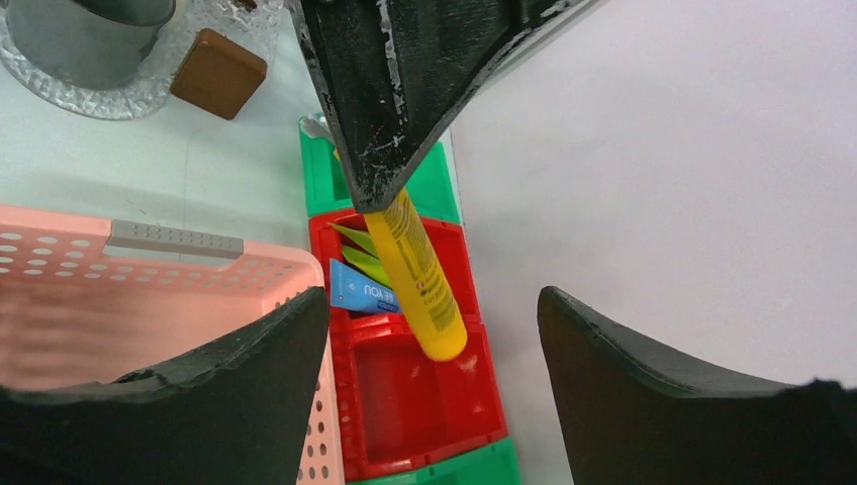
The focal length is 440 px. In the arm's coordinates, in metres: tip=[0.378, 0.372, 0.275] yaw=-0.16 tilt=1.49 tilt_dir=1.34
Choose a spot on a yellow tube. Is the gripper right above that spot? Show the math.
Yellow tube: pixel (405, 250)
Going straight down, the gripper lands at: (172, 412)
Error right in the picture ≈ 0.013 m
Error up in the picture ≈ 0.037 m
Picture right, in the arm's axes = (cos(yaw), sin(yaw)) = (cos(-0.16), sin(-0.16)) = (0.987, -0.159)
Picture up, in the arm's axes = (-sin(yaw), cos(yaw)) = (0.159, 0.987)
Move = error right · picture right + error up · picture up = 0.013 · (0.987, -0.159) + 0.037 · (0.159, 0.987) = (0.019, 0.034) m
Target = tip + move = (0.378, 0.372) + (0.019, 0.034) = (0.397, 0.406) m
Distance to move = √(0.019² + 0.034²) = 0.039 m
Lined up (within 0.02 m)? 0.039 ≥ 0.02, so no
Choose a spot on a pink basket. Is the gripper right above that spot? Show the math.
Pink basket: pixel (93, 305)
Going straight down, the gripper lands at: (172, 412)
Error right in the picture ≈ -0.071 m
Error up in the picture ≈ 0.059 m
Picture right, in the arm's axes = (cos(yaw), sin(yaw)) = (cos(-0.16), sin(-0.16)) = (0.987, -0.159)
Picture up, in the arm's axes = (-sin(yaw), cos(yaw)) = (0.159, 0.987)
Move = error right · picture right + error up · picture up = -0.071 · (0.987, -0.159) + 0.059 · (0.159, 0.987) = (-0.061, 0.070) m
Target = tip + move = (0.378, 0.372) + (-0.061, 0.070) = (0.317, 0.442) m
Distance to move = √((-0.061)² + 0.070²) = 0.093 m
Lined up (within 0.02 m)? 0.093 ≥ 0.02, so no
